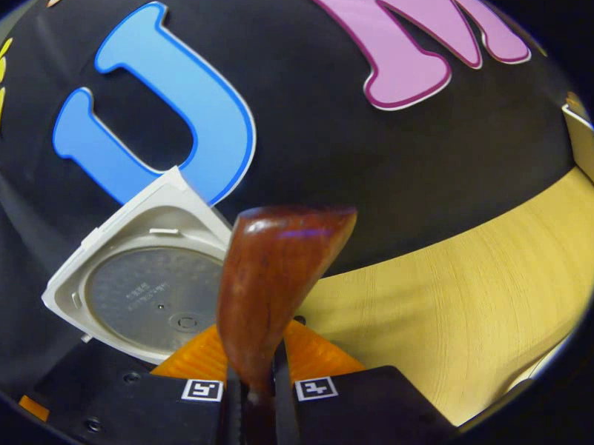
Along the camera's viewing axis, the surface at column 343, row 312 is 18 in out.
The surface at column 423, row 175 has a depth from the camera of 12 in.
Comparing the surface at column 61, row 152 and the wooden spoon at column 277, row 275, the smaller distance from the camera belongs to the wooden spoon at column 277, row 275.
The 3D distance between the surface at column 311, row 382 and the wooden spoon at column 277, row 275 comes to 2 in.
The range from the camera to the surface at column 276, row 80 is 8 in.
From the viewpoint of this photo, the surface at column 311, row 382 is 3 in away.
From where the picture was taken, the surface at column 151, row 78 is about 7 in away.
